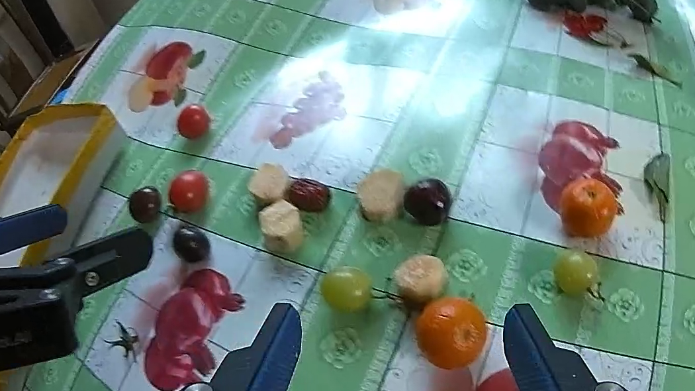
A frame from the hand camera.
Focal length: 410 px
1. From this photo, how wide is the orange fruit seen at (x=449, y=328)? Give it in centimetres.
3.4 centimetres.
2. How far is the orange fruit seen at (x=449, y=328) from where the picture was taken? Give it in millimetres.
185 millimetres.
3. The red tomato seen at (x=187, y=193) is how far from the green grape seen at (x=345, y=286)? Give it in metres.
0.142 metres.
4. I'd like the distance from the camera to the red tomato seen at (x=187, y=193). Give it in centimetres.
26.4 centimetres.
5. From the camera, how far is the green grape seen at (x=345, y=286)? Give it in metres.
0.212 metres.
